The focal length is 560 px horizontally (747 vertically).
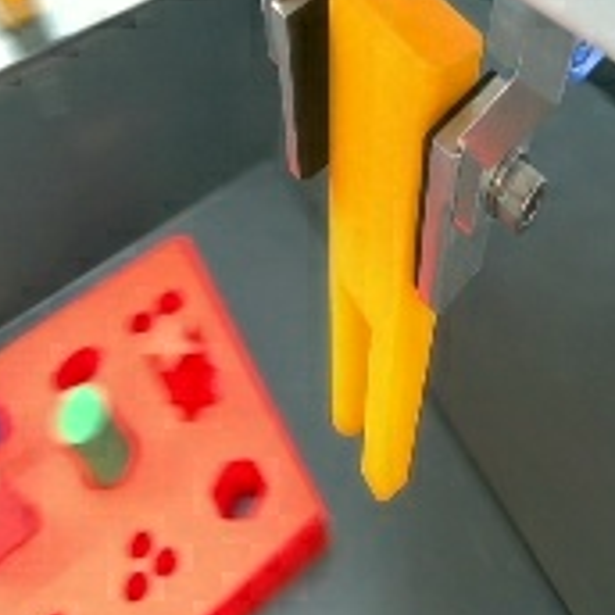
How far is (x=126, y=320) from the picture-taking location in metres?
0.456

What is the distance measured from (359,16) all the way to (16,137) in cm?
44.8

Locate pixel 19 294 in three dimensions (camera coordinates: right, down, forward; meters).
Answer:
(-0.260, -0.008, 0.528)

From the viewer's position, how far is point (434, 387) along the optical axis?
442 mm

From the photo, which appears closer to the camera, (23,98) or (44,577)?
(44,577)

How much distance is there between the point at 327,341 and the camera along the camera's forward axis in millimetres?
487

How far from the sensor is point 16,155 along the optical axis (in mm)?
486

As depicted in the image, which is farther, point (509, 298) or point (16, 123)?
point (16, 123)

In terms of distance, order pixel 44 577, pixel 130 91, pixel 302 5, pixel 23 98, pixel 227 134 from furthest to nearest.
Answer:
pixel 227 134
pixel 130 91
pixel 23 98
pixel 44 577
pixel 302 5

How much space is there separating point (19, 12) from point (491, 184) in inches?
19.77

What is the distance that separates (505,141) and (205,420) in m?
0.335

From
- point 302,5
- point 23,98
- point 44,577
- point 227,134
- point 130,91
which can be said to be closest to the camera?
point 302,5

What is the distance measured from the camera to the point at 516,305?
1.289ft

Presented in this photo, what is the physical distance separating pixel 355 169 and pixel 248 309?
1.248ft

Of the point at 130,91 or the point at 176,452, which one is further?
the point at 130,91

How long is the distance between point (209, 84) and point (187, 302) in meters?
0.173

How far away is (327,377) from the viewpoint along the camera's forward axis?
1.543 ft

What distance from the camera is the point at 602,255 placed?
350 mm

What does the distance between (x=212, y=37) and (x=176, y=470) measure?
299 millimetres

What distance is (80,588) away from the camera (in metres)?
0.362

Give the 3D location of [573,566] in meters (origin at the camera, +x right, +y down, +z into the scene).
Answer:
(0.178, 0.130, 0.357)

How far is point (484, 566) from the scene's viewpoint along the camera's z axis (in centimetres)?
38.6

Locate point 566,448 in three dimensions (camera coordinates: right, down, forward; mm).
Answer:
(176, 72, 363)
